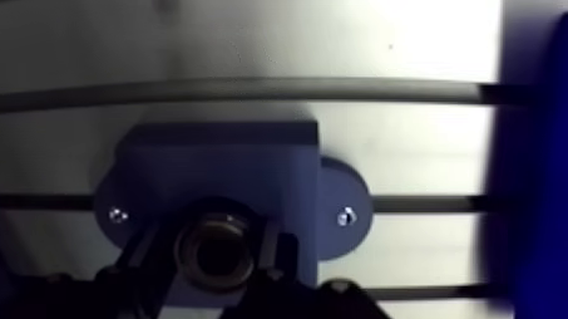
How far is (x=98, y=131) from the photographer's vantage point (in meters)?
0.19

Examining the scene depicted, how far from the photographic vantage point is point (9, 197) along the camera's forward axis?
0.22 meters

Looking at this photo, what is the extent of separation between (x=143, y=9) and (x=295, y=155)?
0.08 meters

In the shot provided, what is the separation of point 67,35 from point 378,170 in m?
0.14

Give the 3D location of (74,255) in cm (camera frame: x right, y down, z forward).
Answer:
(-10.5, 4.7, 22.1)

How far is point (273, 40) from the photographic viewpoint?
0.17 meters

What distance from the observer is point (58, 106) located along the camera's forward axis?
0.629 ft

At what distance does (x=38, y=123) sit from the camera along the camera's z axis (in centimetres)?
19.2

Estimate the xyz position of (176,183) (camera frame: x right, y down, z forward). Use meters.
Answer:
(-0.039, 0.009, 0.173)

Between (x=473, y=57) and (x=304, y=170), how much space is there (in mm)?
79

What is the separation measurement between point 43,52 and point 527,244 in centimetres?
22.8

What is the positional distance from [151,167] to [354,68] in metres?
0.08

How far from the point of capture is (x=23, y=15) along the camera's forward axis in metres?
0.17

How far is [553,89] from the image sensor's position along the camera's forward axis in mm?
170

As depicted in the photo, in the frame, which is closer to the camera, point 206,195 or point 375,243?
point 206,195

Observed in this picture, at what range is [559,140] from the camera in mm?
169

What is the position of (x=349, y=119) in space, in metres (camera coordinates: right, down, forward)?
(0.025, -0.015, 0.186)

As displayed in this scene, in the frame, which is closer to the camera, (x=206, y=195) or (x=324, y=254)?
(x=206, y=195)

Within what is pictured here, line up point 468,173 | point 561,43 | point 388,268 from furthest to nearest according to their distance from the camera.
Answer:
point 388,268, point 468,173, point 561,43

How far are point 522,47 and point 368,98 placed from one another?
66 millimetres

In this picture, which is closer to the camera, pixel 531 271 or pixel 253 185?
pixel 253 185

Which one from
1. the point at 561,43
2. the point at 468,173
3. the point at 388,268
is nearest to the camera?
the point at 561,43

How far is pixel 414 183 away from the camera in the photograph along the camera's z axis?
0.20 metres
